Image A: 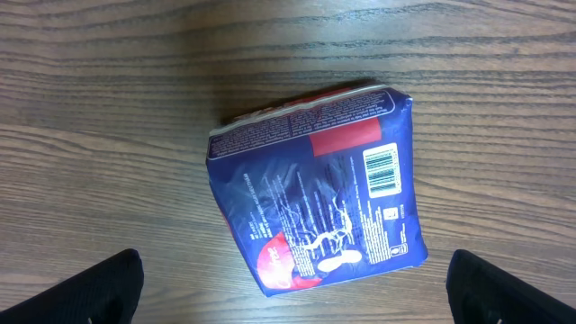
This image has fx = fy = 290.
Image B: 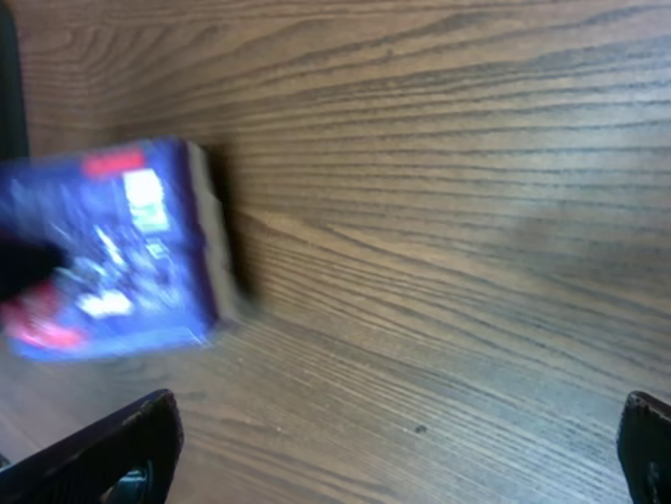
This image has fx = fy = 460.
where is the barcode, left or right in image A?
Right
